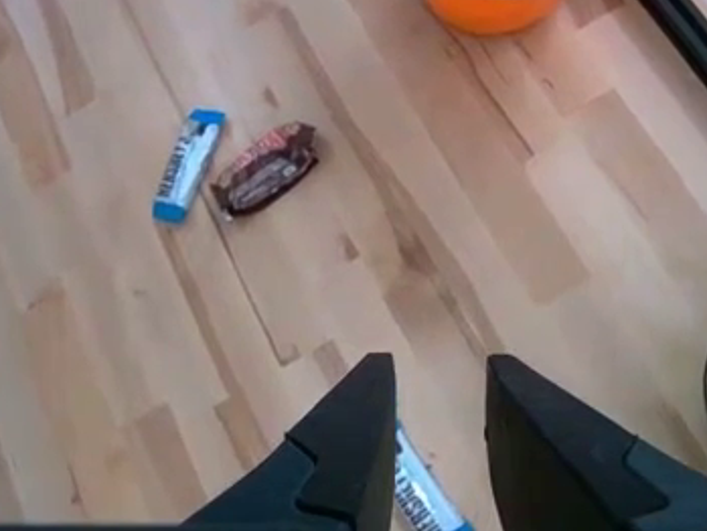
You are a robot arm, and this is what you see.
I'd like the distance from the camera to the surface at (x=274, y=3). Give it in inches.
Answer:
about 21.8 in
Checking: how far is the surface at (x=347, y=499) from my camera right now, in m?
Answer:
about 0.061 m
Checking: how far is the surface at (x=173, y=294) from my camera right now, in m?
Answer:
about 0.507 m
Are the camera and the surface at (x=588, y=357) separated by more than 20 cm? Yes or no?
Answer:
yes
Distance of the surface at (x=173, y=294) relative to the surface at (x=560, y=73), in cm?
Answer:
about 33.2 cm
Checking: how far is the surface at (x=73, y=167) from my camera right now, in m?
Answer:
about 0.558 m
